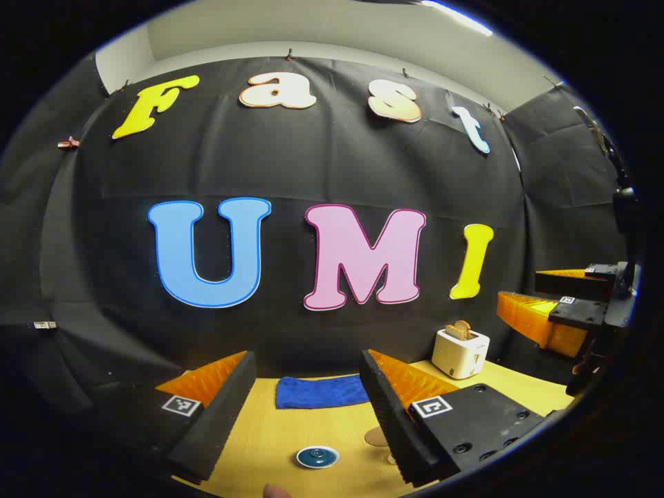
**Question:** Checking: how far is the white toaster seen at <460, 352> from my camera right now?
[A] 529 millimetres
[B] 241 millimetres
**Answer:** [A]

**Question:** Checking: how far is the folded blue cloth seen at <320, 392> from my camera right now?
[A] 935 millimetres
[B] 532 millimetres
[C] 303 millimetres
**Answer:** [B]

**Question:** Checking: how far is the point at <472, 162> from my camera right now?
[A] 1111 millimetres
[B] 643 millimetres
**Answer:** [B]

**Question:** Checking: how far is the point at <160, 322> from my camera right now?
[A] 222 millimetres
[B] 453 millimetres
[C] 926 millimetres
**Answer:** [B]

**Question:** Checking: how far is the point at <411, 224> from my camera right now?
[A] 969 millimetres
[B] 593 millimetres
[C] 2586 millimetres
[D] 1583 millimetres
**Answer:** [B]

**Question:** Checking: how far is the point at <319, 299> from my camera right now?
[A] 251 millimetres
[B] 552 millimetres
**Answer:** [B]

